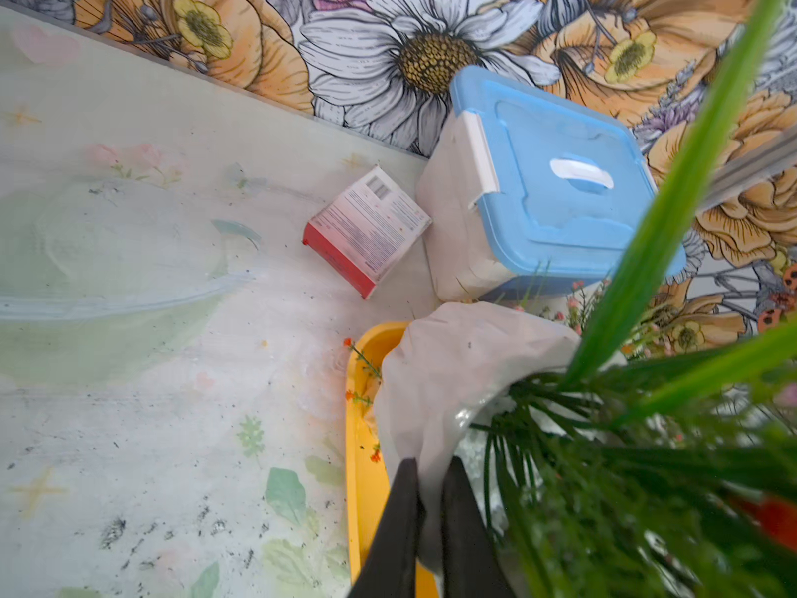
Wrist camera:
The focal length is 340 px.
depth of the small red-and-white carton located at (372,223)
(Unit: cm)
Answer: ~41.5 centimetres
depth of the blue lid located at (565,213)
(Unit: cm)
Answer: ~36.9 centimetres
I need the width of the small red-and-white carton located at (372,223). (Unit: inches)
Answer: ~5.2 inches
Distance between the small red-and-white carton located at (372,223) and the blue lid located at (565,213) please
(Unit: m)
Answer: ~0.225 metres
